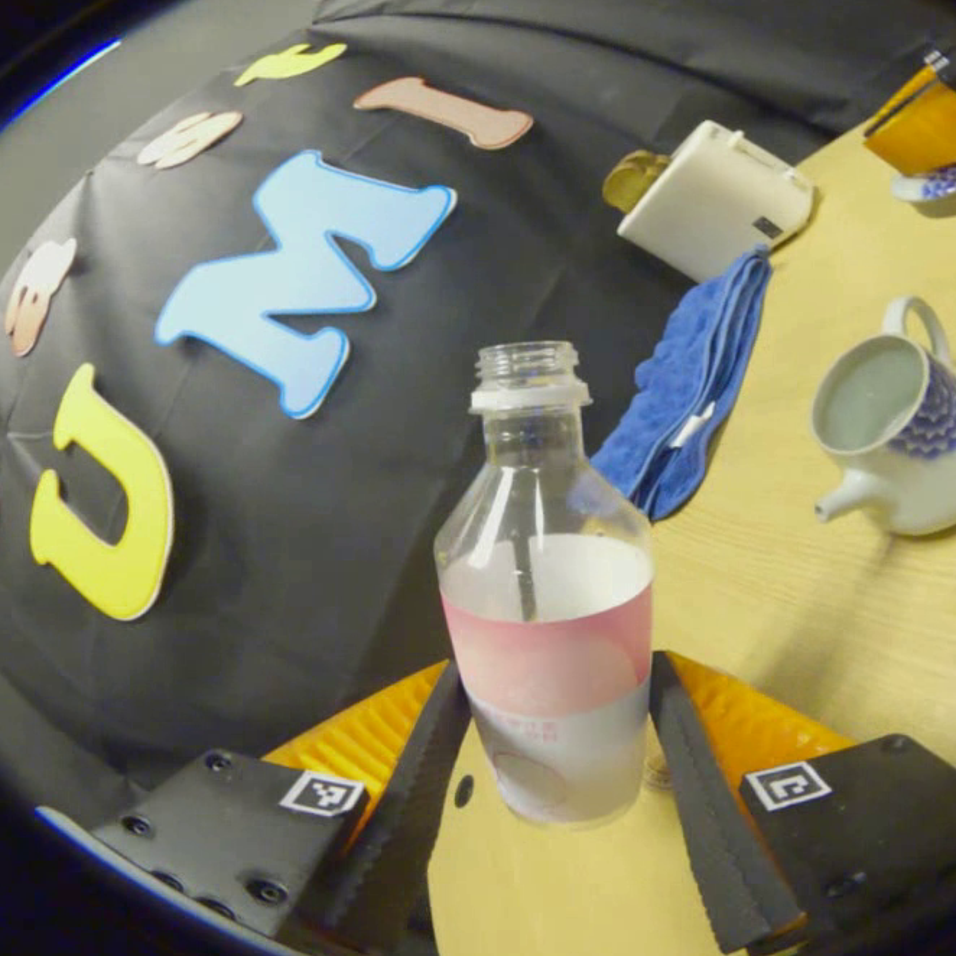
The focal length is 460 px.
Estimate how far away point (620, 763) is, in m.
0.11
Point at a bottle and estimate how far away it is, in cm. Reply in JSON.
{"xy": [546, 537], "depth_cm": 10.2}
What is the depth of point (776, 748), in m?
0.07
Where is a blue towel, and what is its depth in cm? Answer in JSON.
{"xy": [667, 403], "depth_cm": 46.8}
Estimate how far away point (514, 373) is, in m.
0.11
